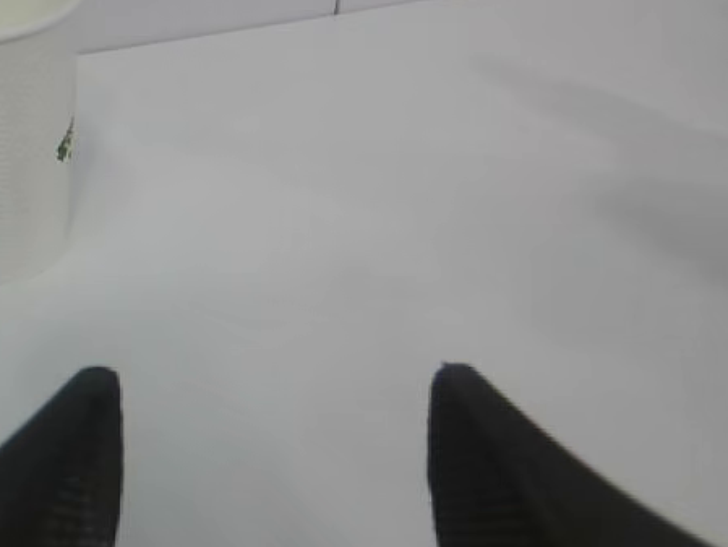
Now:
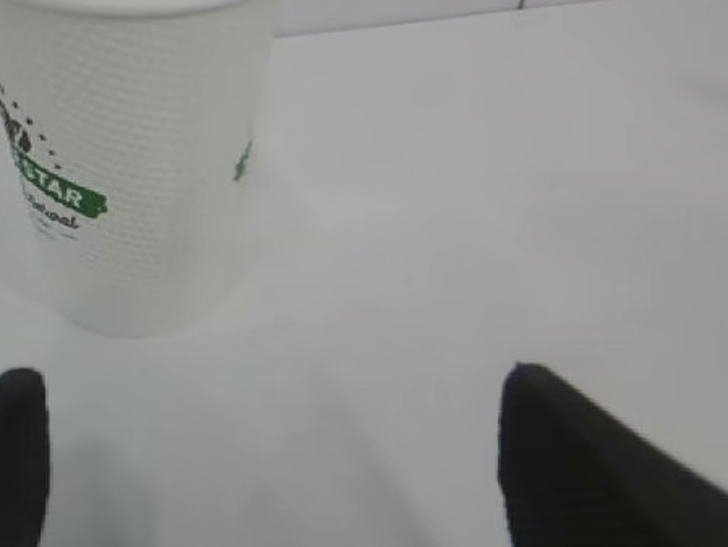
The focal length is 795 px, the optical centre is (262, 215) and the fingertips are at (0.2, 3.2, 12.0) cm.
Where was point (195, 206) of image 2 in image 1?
[28, 178]
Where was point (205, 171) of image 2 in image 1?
[30, 152]
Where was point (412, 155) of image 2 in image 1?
[228, 135]
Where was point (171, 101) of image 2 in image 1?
out of view
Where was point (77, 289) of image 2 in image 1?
out of view
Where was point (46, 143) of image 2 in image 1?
out of view
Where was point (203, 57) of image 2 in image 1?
[15, 71]
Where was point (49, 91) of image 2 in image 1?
out of view
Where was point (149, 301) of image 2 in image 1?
[2, 253]
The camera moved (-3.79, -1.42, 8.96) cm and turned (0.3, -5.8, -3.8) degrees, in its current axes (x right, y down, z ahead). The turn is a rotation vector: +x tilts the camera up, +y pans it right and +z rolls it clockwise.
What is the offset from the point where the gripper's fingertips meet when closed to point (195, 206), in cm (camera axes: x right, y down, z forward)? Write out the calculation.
Same point in image 1: (28, 178)
Lens distortion: small
With the camera's turn undone = (28, 178) rotated by (-0.3, 5.8, 3.8) degrees = (116, 171)
Shift in x = 116 − 195 = -79 px
Pixels from centre = 116 − 262 = -146 px
Depth = (focal length × move right − pixels from centre × move ahead) ÷ shift = (795 × (-3.79) − (-146) × 8.96) ÷ (-79) = (-3013.05 − (-1308.16)) ÷ (-79) = -1704.89 ÷ (-79) = 21.6 cm
Right of the camera = (x − centre x) × depth ÷ focal length = (195 − 262) × 21.6 ÷ 795 = -1.8 cm
Down from the camera = (y − centre y) × depth ÷ focal length = (206 − 215) × 21.6 ÷ 795 = -0.2 cm
Offset = (right, down, depth) − fingertips = (-1.8, -0.2, 21.6) − (0.2, 3.2, 12.0) = (-2.0, -3.4, 9.6) cm
Between the fingers? no
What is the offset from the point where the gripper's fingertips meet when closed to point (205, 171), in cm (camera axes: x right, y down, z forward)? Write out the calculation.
Same point in image 1: (30, 152)
Lens distortion: small
With the camera's turn undone = (30, 152) rotated by (-0.3, 5.8, 3.8) degrees = (120, 145)
Shift in x = 120 − 205 = -85 px
Pixels from centre = 120 − 262 = -142 px
Depth = (focal length × move right − pixels from centre × move ahead) ÷ shift = (795 × (-3.79) − (-142) × 8.96) ÷ (-85) = (-3013.05 − (-1272.32)) ÷ (-85) = -1740.73 ÷ (-85) = 20.5 cm
Right of the camera = (x − centre x) × depth ÷ focal length = (205 − 262) × 20.5 ÷ 795 = -1.5 cm
Down from the camera = (y − centre y) × depth ÷ focal length = (171 − 215) × 20.5 ÷ 795 = -1.1 cm
Offset = (right, down, depth) − fingertips = (-1.5, -1.1, 20.5) − (0.2, 3.2, 12.0) = (-1.7, -4.3, 8.5) cm
Between the fingers? no
